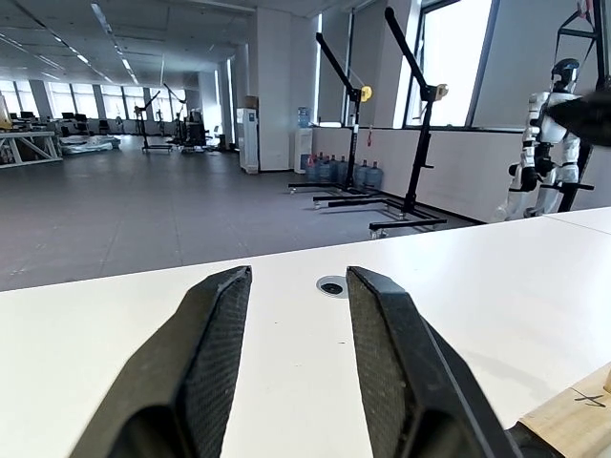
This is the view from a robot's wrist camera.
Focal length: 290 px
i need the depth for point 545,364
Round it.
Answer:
0.27 metres
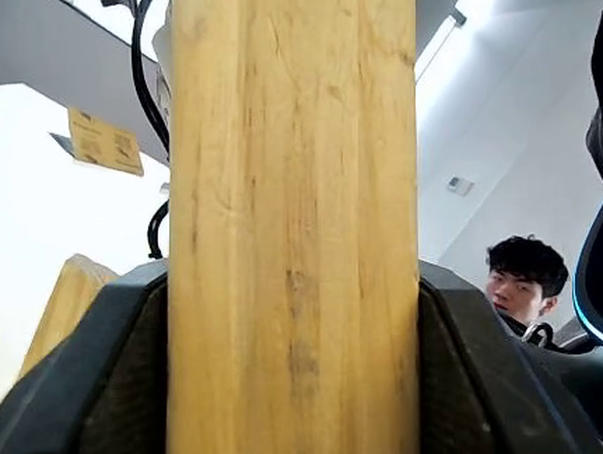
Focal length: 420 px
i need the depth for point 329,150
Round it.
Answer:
0.07 metres
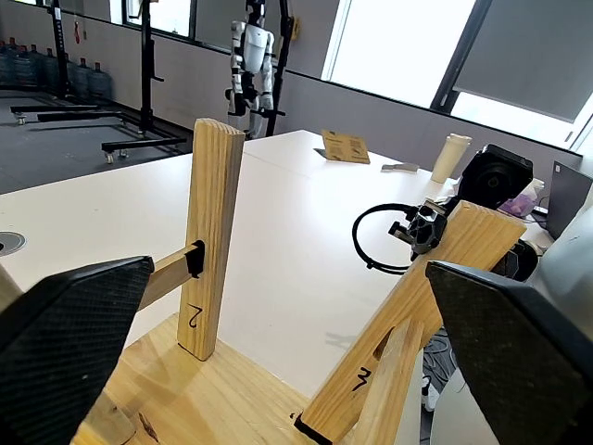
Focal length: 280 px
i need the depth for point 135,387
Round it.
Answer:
0.23 metres
